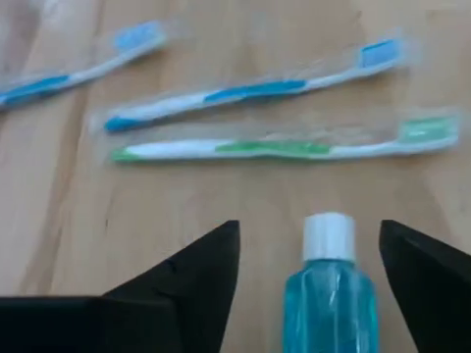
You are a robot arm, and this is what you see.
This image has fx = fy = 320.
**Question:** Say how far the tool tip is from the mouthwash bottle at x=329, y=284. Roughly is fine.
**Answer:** roughly 0.02 metres

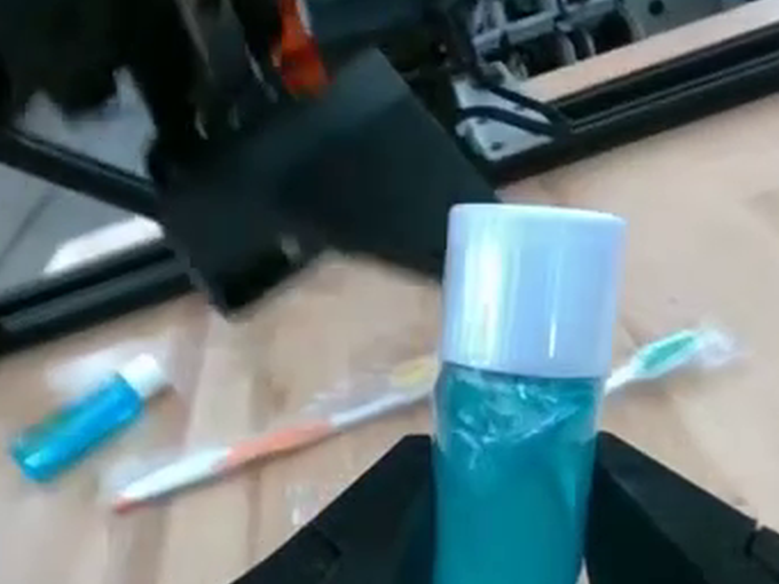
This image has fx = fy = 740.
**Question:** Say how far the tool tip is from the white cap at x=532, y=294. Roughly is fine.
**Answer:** roughly 0.03 metres

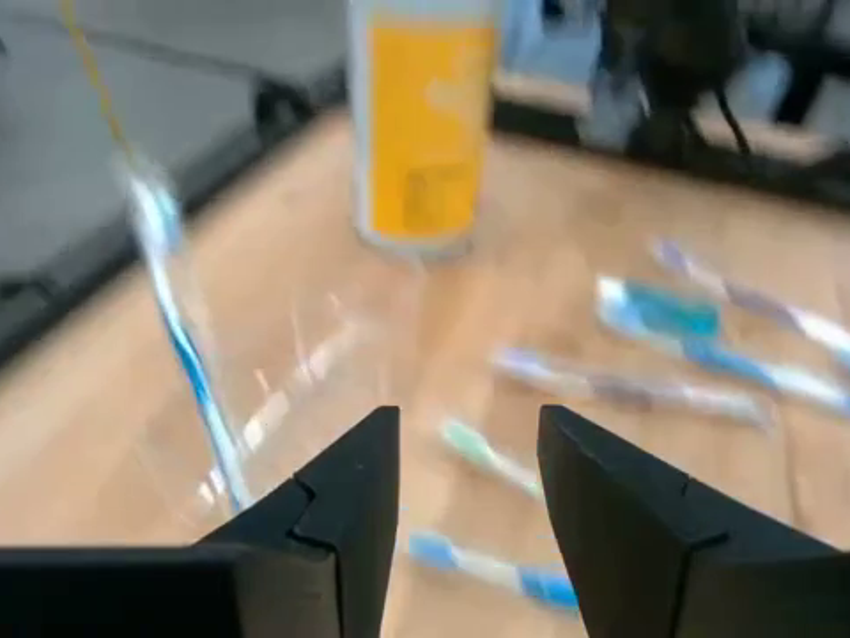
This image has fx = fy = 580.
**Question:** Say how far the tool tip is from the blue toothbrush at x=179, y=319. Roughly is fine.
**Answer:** roughly 0.35 metres

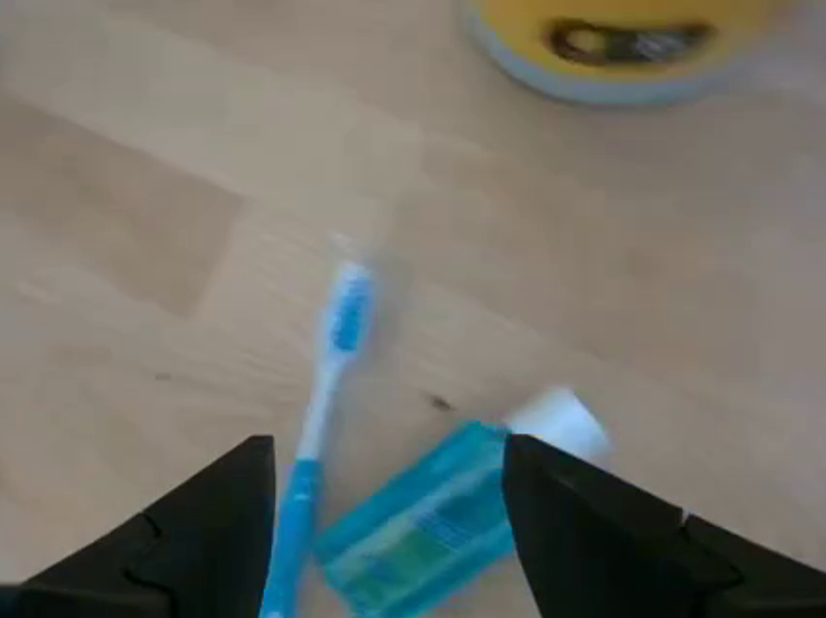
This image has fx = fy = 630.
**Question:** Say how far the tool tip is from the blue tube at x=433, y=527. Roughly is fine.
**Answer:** roughly 0.09 metres

